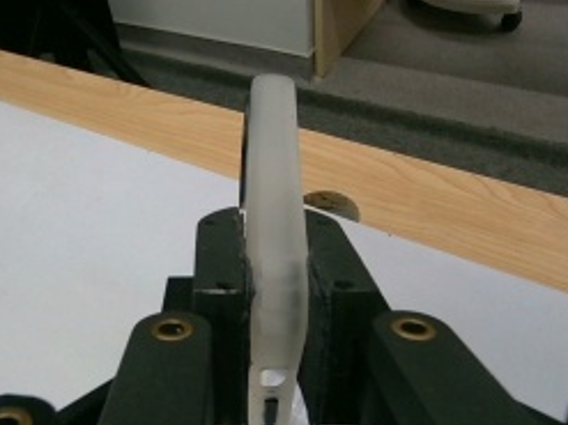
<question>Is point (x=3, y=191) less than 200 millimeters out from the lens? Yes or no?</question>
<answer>No</answer>
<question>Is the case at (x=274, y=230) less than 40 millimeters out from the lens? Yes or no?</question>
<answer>No</answer>
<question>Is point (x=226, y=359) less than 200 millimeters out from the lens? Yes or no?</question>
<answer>Yes</answer>
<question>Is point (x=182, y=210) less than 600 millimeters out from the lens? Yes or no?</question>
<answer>Yes</answer>
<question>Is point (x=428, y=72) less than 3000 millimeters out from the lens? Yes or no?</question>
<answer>Yes</answer>
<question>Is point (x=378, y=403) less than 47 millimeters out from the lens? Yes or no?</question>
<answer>No</answer>
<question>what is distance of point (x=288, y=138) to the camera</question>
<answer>The camera is 121 millimeters from point (x=288, y=138).</answer>
